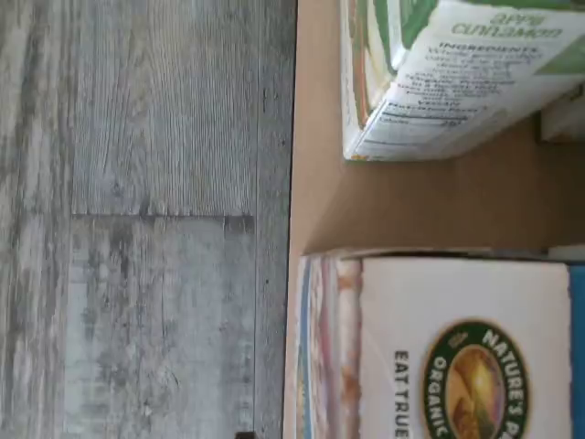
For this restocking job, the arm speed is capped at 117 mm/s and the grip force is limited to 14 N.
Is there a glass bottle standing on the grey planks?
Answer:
No, there isn't.
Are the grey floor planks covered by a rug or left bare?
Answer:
The visible grey planks are bare.
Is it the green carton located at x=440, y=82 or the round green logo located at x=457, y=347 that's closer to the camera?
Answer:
round green logo
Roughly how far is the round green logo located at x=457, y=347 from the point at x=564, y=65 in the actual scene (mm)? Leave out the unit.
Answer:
91
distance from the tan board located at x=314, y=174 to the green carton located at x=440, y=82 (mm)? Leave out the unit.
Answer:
152
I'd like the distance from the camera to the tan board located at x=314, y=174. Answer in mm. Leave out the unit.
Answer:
316
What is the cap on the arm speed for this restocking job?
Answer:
The arm speed is capped at 117 mm/s.
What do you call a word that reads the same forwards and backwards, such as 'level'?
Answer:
It is called a palindrome.
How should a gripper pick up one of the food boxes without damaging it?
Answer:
Grip it gently by its sides so the thin cardboard isn't crushed.
